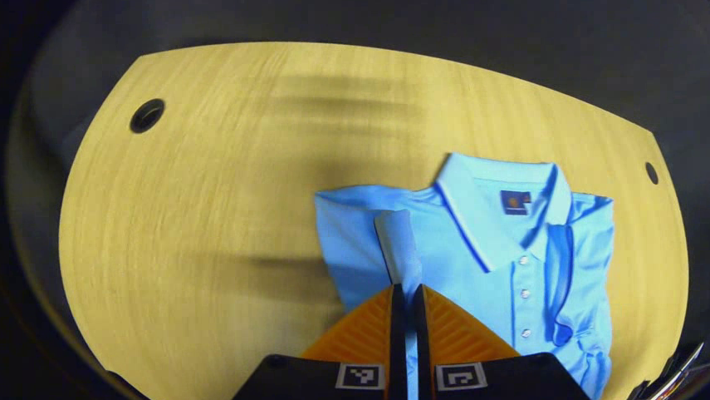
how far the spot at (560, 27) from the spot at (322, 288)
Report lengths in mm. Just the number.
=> 382
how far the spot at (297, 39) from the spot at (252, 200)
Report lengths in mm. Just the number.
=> 235
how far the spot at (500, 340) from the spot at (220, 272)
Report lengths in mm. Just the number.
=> 211
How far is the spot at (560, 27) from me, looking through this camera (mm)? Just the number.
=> 162
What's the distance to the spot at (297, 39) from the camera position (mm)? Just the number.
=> 277
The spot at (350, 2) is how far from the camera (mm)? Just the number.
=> 204
